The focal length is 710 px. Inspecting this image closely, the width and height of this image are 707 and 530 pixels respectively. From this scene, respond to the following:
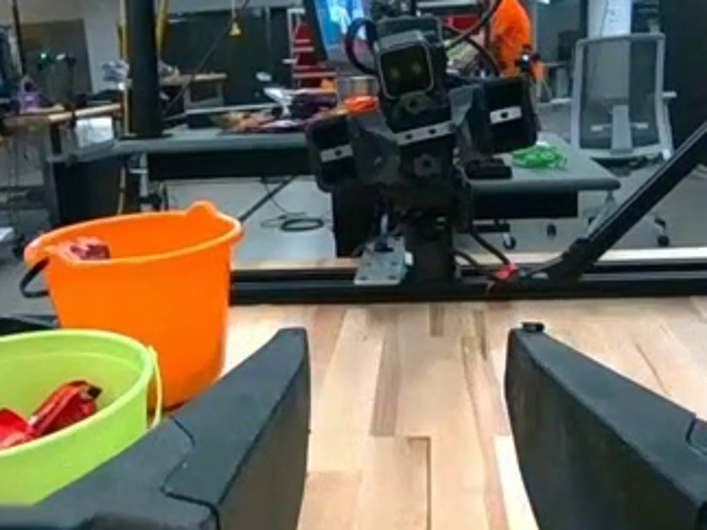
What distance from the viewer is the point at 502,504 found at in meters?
0.423

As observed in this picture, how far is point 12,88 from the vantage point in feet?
12.099

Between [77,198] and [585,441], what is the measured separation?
4152 millimetres

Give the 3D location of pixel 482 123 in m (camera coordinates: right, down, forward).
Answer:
(0.106, -0.116, 0.579)

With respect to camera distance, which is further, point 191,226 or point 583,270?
point 583,270

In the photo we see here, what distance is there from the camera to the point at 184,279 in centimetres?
51.2

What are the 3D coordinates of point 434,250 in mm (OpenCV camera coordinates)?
(87, -16, 768)

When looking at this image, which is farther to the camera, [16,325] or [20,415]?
[16,325]

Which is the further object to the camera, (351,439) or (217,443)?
(351,439)

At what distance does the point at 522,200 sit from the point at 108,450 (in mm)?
853

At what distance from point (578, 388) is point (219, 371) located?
0.532 meters

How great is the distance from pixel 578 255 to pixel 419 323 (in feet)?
0.633

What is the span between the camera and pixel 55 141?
4418mm

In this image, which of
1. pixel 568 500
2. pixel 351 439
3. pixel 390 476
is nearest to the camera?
pixel 568 500

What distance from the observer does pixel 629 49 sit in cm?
339.4

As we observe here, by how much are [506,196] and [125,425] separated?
82.6cm

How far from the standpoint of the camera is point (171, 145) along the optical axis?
111.7cm

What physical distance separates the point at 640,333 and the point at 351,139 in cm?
32.0

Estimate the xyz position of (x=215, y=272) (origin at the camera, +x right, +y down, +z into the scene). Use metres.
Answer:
(-0.104, 0.005, 0.534)

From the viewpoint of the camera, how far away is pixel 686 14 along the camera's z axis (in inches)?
164.77

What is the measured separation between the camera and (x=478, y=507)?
422 mm

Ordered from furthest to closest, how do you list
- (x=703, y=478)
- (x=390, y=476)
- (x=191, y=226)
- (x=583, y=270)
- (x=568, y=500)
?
(x=583, y=270) > (x=191, y=226) > (x=390, y=476) > (x=568, y=500) > (x=703, y=478)

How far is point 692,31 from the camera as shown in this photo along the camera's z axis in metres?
4.109
